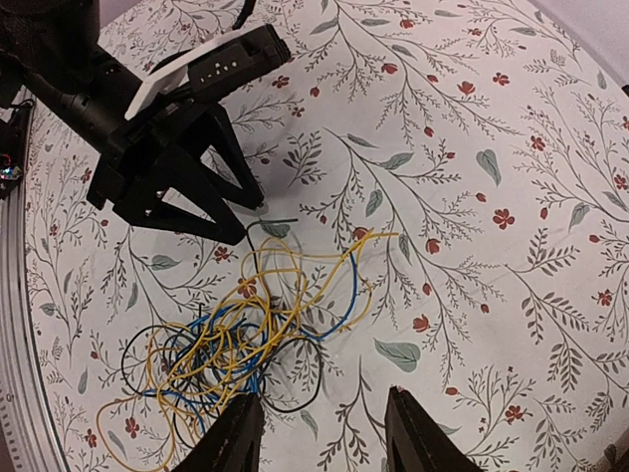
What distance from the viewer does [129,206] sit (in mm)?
192

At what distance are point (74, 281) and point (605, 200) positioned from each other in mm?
507

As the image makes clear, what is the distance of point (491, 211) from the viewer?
0.231 m

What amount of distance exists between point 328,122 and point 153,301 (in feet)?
0.704

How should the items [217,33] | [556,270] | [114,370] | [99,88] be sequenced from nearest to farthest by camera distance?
[99,88], [556,270], [114,370], [217,33]

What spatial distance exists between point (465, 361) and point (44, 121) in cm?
63.0

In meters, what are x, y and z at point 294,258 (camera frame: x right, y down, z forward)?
(-0.015, 0.017, 0.251)

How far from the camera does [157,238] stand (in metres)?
0.282

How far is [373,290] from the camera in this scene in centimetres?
23.2

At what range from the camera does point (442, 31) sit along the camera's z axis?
0.957 ft

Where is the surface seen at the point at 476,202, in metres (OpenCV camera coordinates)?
(0.121, -0.025, 0.235)

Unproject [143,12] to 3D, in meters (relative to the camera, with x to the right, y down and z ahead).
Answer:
(-0.285, -0.371, 0.432)

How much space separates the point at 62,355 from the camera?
0.270 m

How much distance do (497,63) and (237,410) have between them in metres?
0.347

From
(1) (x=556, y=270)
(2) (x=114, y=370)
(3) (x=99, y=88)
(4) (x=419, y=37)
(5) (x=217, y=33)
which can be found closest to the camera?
(3) (x=99, y=88)

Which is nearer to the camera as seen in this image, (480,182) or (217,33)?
(480,182)

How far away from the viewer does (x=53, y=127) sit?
388 mm

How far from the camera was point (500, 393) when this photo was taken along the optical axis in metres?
0.192

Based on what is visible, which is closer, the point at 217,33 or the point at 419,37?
the point at 419,37

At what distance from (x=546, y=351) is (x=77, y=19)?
13.78 inches

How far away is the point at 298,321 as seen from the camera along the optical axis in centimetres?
23.5

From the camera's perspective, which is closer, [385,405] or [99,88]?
[99,88]

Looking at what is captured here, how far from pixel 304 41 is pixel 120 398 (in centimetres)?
39.4
